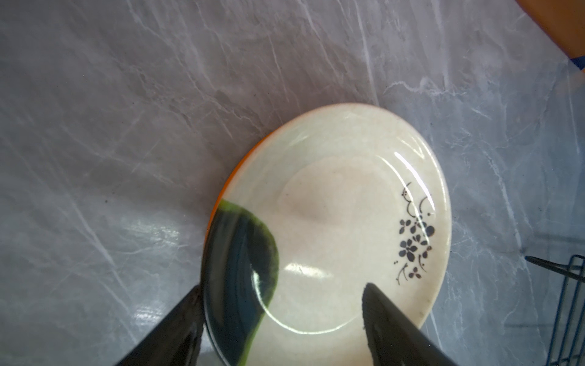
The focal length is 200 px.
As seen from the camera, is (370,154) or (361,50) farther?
(361,50)

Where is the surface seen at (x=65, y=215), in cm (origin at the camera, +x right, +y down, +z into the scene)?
(-11.8, 1.8, 11.0)

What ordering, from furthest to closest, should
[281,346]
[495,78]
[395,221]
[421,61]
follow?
1. [495,78]
2. [421,61]
3. [395,221]
4. [281,346]

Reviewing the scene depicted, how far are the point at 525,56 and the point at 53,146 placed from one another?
36.9cm

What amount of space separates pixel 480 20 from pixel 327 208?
0.674 feet

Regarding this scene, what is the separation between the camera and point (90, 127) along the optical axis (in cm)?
10.9

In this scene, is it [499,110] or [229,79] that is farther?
[499,110]

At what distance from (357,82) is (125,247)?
7.10 inches

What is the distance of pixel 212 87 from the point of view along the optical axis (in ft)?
0.403

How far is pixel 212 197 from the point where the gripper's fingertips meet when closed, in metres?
0.070

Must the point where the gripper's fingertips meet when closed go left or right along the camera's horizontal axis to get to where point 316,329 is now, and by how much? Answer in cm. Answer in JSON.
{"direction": "right", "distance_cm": 2.0}

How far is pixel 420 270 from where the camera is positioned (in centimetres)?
14.1

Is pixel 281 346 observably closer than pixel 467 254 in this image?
Yes

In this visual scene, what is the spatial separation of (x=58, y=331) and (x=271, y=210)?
0.446 feet

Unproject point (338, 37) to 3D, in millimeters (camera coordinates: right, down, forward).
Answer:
(37, -92, 141)

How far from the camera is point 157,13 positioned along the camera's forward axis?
11.2 centimetres

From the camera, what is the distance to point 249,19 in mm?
124

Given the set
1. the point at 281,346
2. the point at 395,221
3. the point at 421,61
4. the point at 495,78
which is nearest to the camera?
the point at 281,346

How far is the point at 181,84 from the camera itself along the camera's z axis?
118mm

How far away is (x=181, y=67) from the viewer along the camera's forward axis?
0.117 meters

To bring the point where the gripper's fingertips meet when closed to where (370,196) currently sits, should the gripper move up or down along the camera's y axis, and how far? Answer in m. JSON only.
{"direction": "up", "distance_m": 0.040}

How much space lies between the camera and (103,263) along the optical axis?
0.384 feet

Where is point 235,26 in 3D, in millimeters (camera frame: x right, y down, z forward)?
(-30, -85, 123)

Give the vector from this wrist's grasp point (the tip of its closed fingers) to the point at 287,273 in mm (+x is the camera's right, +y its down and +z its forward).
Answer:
(2, 0, 26)

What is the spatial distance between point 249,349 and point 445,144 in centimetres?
20.5

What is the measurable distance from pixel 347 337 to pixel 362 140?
0.390 feet

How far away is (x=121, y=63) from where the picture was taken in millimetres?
110
